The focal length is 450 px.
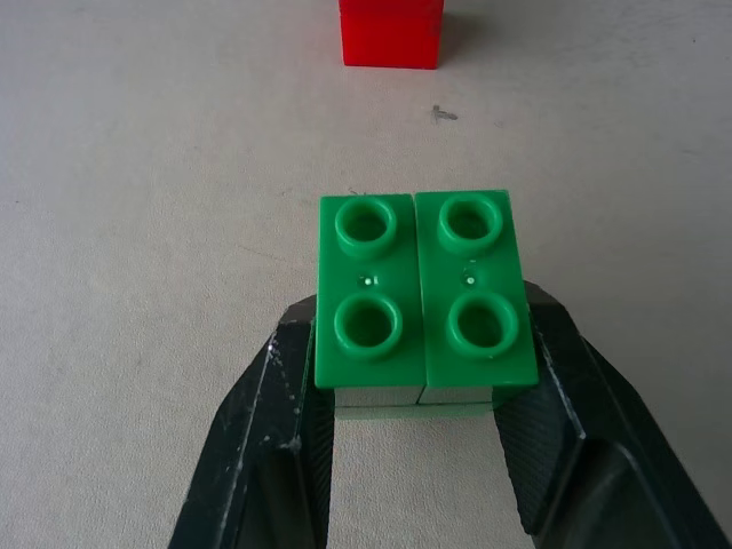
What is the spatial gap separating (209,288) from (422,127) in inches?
3.32

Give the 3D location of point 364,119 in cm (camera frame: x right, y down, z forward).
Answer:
(-0.1, -5.2, 15.1)

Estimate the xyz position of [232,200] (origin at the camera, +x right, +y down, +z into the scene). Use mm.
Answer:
(-41, -23, 140)

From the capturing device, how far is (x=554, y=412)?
0.207 ft

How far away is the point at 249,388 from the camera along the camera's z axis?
6.7 centimetres

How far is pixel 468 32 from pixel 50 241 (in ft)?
0.515

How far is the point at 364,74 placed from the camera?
15.8cm

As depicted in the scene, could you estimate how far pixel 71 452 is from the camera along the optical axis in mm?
116

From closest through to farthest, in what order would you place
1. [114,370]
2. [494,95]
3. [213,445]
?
1. [213,445]
2. [114,370]
3. [494,95]

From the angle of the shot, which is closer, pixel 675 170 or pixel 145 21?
pixel 675 170

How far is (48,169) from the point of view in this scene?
14.8 cm

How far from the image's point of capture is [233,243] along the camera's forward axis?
0.135 m

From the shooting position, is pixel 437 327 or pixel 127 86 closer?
pixel 437 327

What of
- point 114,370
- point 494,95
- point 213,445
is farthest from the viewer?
point 494,95

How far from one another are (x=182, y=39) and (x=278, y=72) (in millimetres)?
42

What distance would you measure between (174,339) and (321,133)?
7.9cm

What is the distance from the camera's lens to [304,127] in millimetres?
151

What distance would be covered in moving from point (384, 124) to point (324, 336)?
0.101 m

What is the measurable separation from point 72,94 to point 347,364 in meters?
0.159

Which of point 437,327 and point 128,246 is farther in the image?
point 128,246

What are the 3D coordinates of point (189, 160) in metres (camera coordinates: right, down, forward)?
(-0.057, -0.038, 0.146)

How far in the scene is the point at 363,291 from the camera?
71 millimetres

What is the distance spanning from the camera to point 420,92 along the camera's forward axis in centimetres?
15.4
